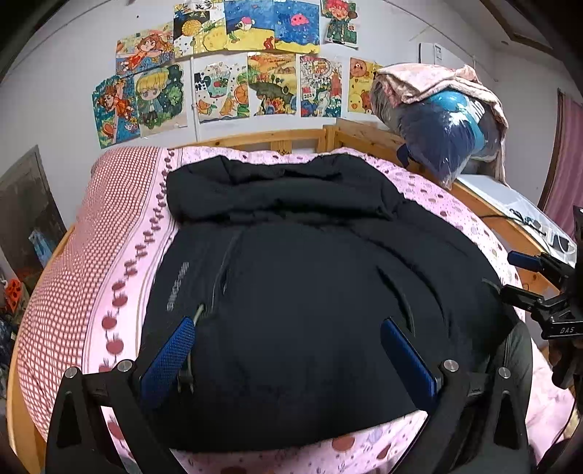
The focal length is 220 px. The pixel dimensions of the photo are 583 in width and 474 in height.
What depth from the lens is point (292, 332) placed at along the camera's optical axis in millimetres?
145

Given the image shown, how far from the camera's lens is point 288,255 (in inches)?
7.64

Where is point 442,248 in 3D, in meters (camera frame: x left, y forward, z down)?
(-0.200, 0.241, -0.007)

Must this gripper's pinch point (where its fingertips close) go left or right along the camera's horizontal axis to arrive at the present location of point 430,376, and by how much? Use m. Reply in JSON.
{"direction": "right", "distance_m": 0.051}

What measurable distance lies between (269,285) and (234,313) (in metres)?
0.03

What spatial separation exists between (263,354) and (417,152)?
688mm

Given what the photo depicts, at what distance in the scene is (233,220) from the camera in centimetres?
28.8

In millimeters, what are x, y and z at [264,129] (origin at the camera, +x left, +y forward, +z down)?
(123, 1014, -631)

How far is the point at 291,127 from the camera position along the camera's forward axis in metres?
1.05

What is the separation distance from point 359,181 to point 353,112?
90.4cm

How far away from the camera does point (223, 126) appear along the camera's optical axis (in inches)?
37.08

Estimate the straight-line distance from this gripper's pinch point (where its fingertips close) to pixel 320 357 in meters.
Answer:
0.04

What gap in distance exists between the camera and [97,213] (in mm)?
313

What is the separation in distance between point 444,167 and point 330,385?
0.63 metres

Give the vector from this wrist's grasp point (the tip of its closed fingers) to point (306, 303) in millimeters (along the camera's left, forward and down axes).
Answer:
(-13, 31, 2)

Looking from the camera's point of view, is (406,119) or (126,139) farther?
(126,139)

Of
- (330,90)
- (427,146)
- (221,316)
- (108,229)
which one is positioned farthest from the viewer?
(330,90)

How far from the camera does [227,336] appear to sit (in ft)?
0.45

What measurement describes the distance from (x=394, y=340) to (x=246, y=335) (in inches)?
3.60

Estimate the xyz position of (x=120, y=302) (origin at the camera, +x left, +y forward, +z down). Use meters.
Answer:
(0.165, 0.171, 0.048)

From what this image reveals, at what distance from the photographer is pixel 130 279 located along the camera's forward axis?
198 mm

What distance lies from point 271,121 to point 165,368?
1172 mm

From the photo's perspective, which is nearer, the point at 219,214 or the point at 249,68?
the point at 219,214

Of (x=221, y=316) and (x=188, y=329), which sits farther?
(x=221, y=316)

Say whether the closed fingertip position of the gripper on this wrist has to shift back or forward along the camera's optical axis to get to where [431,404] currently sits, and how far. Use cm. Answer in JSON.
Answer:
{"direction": "back", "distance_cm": 7.9}

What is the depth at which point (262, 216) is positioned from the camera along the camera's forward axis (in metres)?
0.30

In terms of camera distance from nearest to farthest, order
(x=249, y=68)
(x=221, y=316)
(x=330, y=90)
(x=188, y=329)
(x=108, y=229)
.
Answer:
(x=188, y=329) < (x=221, y=316) < (x=108, y=229) < (x=249, y=68) < (x=330, y=90)
